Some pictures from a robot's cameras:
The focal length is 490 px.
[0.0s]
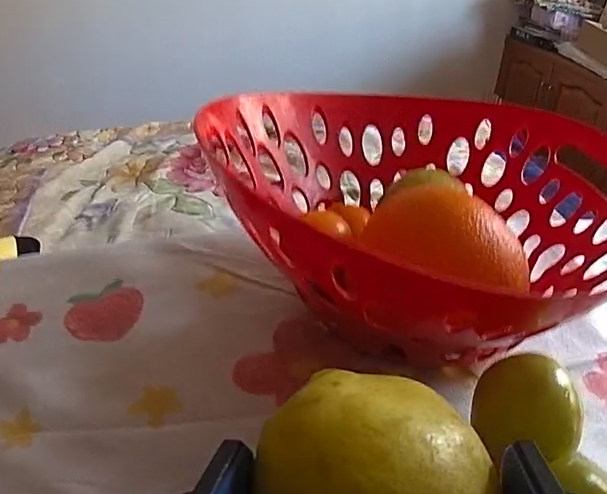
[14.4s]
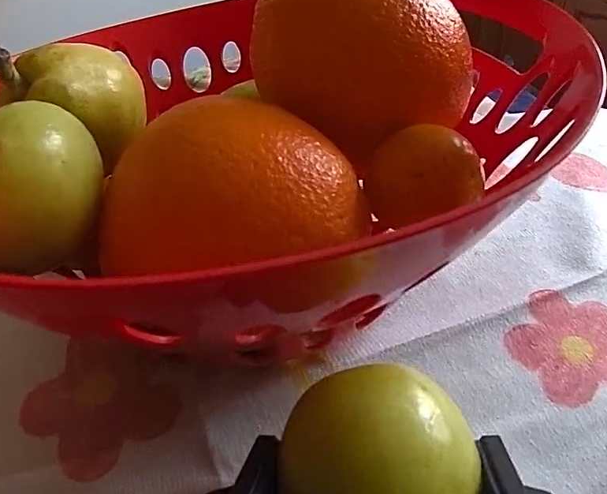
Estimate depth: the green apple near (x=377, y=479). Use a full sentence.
By my estimate, the green apple near (x=377, y=479) is 84 millimeters from the camera.
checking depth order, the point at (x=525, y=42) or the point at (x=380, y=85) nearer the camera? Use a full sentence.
In the depth comparison of the point at (x=525, y=42) and the point at (x=380, y=85), the closer one is the point at (x=380, y=85).
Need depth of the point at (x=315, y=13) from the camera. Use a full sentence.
The distance between the lens and the point at (x=315, y=13) is 140 millimeters.
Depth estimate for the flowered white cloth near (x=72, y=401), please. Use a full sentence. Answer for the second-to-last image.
By my estimate, the flowered white cloth near (x=72, y=401) is 207 millimeters from the camera.
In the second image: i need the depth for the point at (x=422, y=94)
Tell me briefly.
The depth at the point at (x=422, y=94) is 151 millimeters.
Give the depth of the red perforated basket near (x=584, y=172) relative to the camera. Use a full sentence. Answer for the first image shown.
The camera is separated from the red perforated basket near (x=584, y=172) by 287 millimeters.
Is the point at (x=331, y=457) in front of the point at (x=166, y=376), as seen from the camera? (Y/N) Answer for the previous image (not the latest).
Y
